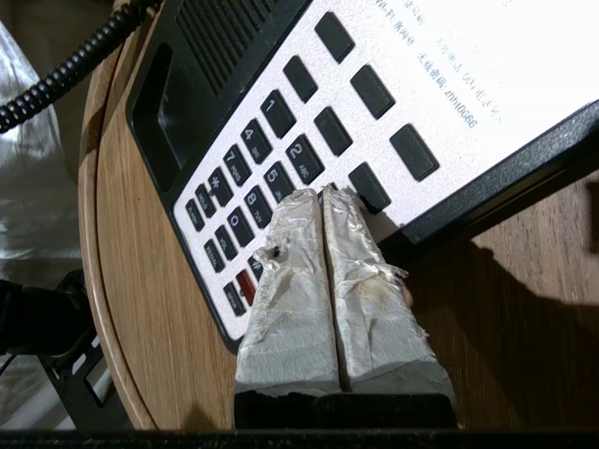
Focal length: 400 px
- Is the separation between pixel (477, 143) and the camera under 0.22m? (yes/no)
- Yes
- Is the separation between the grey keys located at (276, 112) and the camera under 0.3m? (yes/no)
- Yes
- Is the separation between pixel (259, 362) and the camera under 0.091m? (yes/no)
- Yes
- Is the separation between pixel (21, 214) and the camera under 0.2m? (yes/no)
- No
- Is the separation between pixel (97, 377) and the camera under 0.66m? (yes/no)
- Yes
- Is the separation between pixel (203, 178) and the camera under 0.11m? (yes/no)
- No
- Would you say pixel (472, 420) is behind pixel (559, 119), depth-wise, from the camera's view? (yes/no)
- Yes
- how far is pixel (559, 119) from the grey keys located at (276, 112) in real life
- Approx. 0.087m
